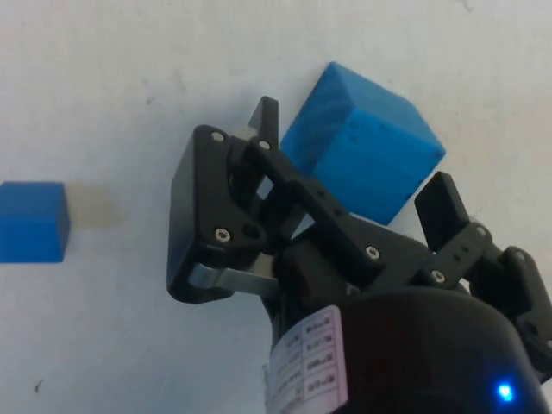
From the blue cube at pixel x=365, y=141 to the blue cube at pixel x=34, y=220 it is fifteen centimetres.
